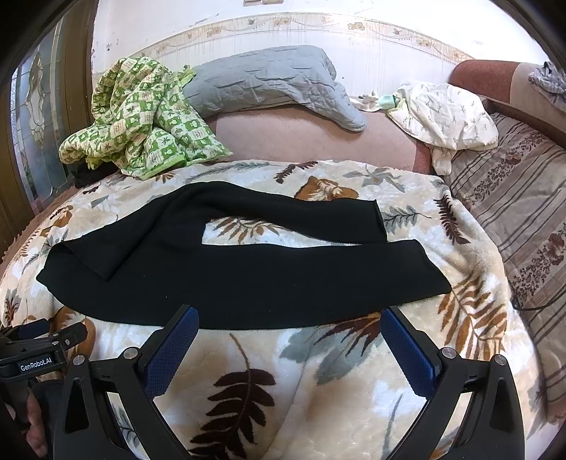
Find a soft leaf-print blanket and give the pixel.

[354, 354]

Is the separation between the gray pillow at [269, 81] and the camera under 32 cm?

No.

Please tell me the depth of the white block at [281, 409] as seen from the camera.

Not found.

How far does the camera sit from the green checkered quilt at [142, 120]?

42.5 cm.

